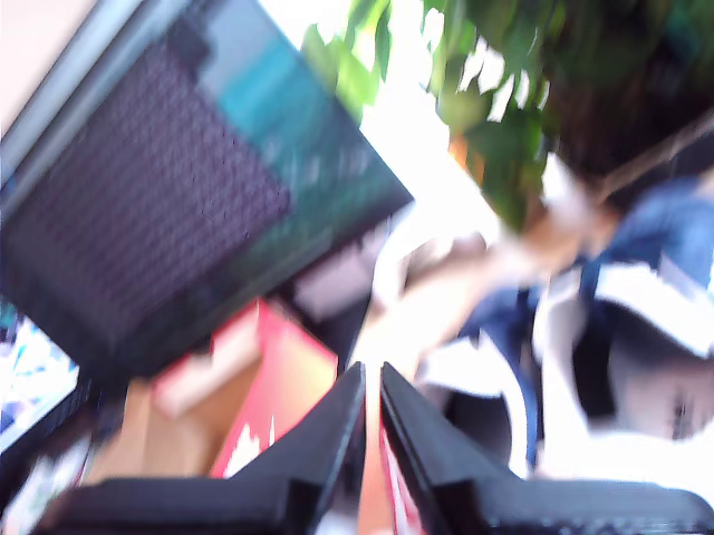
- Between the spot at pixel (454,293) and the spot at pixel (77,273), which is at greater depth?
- The spot at pixel (77,273)
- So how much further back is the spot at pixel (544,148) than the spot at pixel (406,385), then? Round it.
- 0.36 m
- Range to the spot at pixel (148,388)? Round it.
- 0.61 m
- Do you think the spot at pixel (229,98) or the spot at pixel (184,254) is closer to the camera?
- The spot at pixel (229,98)
